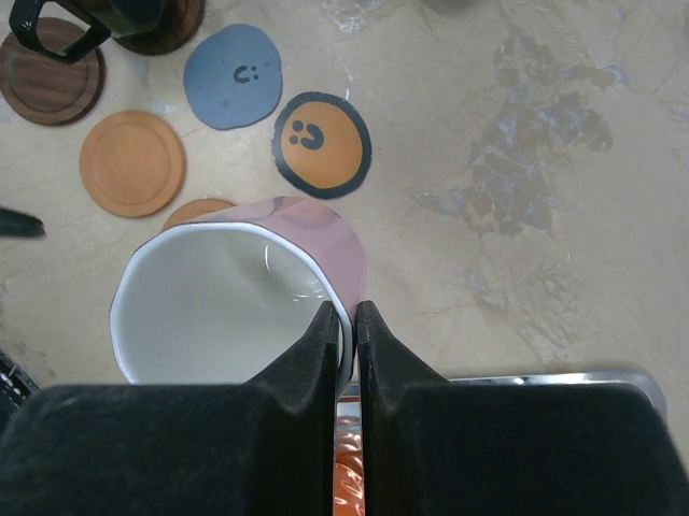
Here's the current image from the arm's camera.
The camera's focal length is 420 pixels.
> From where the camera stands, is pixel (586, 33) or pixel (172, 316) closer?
The closer one is pixel (172, 316).
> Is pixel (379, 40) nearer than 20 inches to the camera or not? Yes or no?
yes
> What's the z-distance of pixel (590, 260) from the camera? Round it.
Maybe 14 inches.
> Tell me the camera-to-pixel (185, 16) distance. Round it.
It's 14 inches away.
